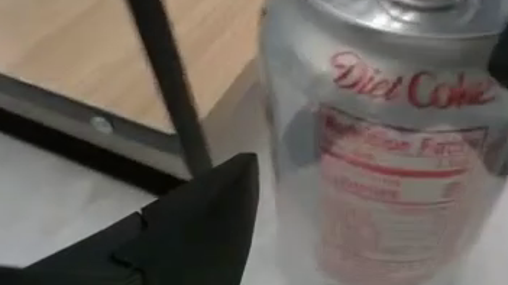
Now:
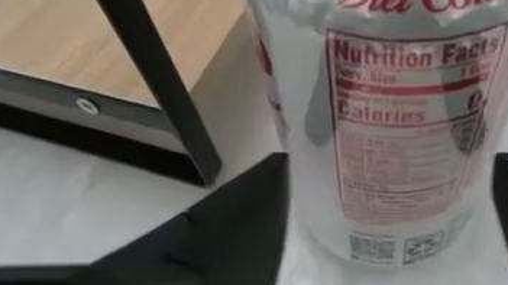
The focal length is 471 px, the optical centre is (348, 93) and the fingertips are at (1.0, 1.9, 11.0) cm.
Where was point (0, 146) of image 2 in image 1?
[6, 154]
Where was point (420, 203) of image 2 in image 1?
[391, 273]
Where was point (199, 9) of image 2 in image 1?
[219, 42]
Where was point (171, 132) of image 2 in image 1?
[179, 158]
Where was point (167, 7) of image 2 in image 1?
[190, 34]
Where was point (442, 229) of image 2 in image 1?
out of view
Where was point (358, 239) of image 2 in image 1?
out of view
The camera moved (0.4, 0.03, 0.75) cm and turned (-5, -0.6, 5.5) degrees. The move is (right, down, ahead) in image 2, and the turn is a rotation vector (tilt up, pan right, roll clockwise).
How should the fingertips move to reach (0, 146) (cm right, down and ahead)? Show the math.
Same point in image 1: (6, 154)
Lens distortion: small
Corrected for the turn = (6, 154) rotated by (5, 0.6, -5.5) degrees = (22, 144)
Parallax in x = 22 - 0 = 22 px
Pixels from centre = 22 - 348 = -326 px
Depth = (focal length * move right - pixels from centre * move ahead) / parallax = (471 * 0.4 - (-326) * 0.75) / 22 = (188.4 - (-244.5)) / 22 = 432.9 / 22 = 19.7 cm
Right of the camera ~ -14.8 cm
Down from the camera ~ 2.2 cm
From the fingertips = (right, down, depth) - fingertips = (-14.8, 2.2, 19.7) - (1.0, 1.9, 11.0) = (-15.8, 0.3, 8.7) cm
If I closed now, would that point be between the fingertips? no
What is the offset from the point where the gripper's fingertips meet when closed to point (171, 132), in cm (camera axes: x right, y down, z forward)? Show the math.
Same point in image 1: (179, 158)
Lens distortion: small
Corrected for the turn = (179, 158) rotated by (5, 0.6, -5.5) degrees = (191, 132)
Parallax in x = 191 - 171 = 20 px
Pixels from centre = 191 - 348 = -157 px
Depth = (focal length * move right - pixels from centre * move ahead) / parallax = (471 * 0.4 - (-157) * 0.75) / 20 = (188.4 - (-117.75)) / 20 = 306.15 / 20 = 15.3 cm
Right of the camera = (x - centre x) * depth / focal length = (171 - 348) * 15.3 / 471 = -5.7 cm
Down from the camera = (y - centre y) * depth / focal length = (132 - 93) * 15.3 / 471 = 1.3 cm
From the fingertips = (right, down, depth) - fingertips = (-5.7, 1.3, 15.3) - (1.0, 1.9, 11.0) = (-6.7, -0.6, 4.3) cm
If I closed now, would that point be between the fingertips? no
